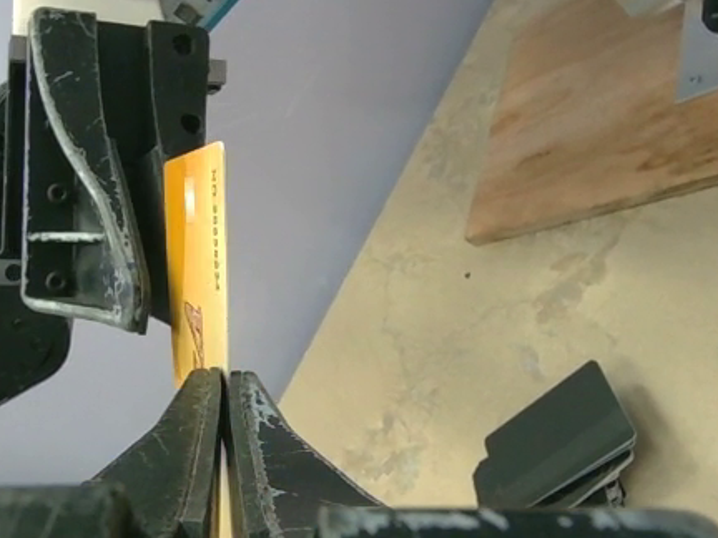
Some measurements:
how far between pixel (x=594, y=176) and pixel (x=516, y=67)
In inches, please.
Answer: 7.1 in.
Checking: how far is pixel (x=695, y=319) from my camera right now? In inches, please.
Answer: 16.7 in.
What's the z-distance of pixel (x=534, y=178) from the camera? In inches, please.
Answer: 22.3 in.
Which one's nearer, pixel (x=594, y=176) or pixel (x=364, y=419)?
Answer: Pixel (x=594, y=176).
